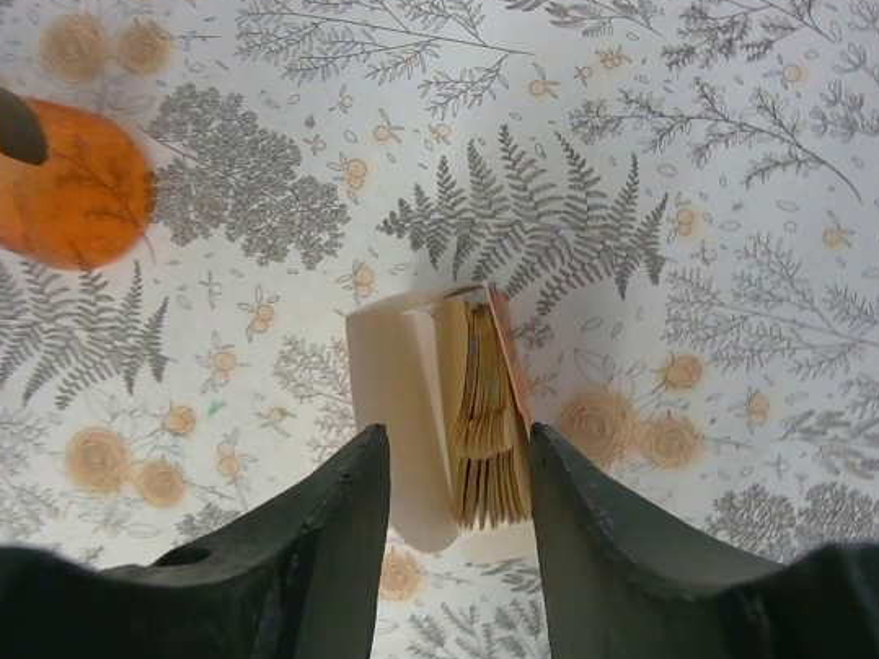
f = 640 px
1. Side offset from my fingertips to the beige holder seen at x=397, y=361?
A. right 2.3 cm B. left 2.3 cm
B
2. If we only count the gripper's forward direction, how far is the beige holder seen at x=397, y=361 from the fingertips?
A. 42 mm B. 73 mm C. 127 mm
B
